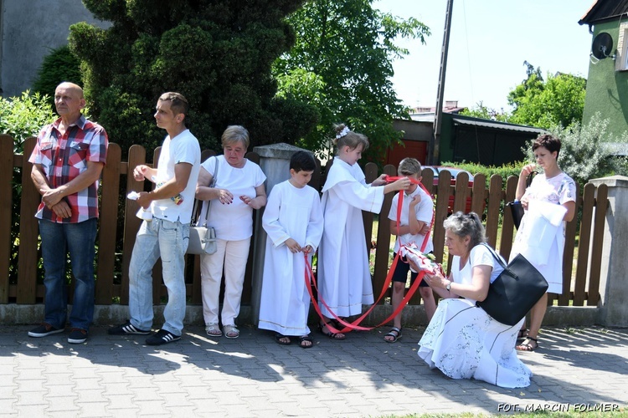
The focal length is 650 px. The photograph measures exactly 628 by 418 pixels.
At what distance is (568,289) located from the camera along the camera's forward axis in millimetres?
7363

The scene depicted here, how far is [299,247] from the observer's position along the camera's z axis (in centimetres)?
590

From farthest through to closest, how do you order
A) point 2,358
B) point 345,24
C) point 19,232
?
point 345,24 > point 19,232 > point 2,358

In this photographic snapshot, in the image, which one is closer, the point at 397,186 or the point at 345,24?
the point at 397,186

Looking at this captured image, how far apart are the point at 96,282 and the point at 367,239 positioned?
2.65 metres

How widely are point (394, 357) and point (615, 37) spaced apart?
17.4 meters

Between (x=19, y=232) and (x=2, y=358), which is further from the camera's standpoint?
(x=19, y=232)

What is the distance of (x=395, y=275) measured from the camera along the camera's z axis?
6438 mm

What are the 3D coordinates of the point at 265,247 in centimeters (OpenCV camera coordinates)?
(-46, 36, 620)

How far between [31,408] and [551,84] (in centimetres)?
4751

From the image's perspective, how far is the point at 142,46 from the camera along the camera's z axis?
22.2 ft

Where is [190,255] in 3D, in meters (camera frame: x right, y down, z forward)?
(-1.26, 0.47, 6.61)

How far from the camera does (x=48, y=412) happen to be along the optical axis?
393 cm

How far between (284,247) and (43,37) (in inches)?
415

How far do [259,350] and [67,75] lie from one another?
755 centimetres

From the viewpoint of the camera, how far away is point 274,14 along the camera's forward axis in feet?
23.9

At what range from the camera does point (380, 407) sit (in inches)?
176

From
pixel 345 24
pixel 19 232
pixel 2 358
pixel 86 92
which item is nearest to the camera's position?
pixel 2 358

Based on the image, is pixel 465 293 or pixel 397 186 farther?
pixel 397 186

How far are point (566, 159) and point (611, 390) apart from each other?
13.1 m

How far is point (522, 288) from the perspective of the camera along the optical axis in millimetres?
5004

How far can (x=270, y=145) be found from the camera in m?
6.56

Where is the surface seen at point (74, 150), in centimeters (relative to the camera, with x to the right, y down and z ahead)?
(-196, -47, 529)
